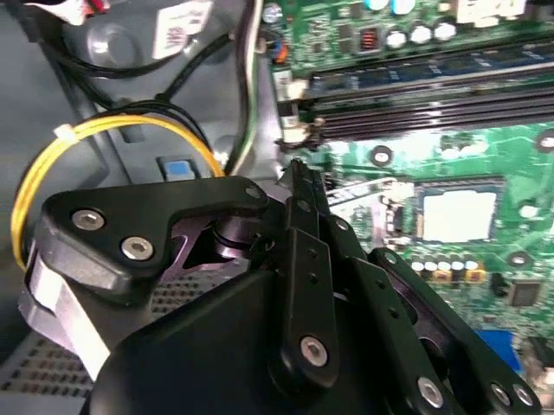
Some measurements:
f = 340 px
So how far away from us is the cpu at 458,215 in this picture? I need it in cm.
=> 18.0 centimeters.
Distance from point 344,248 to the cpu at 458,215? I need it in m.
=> 0.100 meters.
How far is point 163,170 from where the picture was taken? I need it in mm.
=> 217 millimeters.
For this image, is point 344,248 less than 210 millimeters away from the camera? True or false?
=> True.
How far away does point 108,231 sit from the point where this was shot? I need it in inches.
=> 2.8 inches.
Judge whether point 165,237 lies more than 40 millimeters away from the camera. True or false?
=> True.
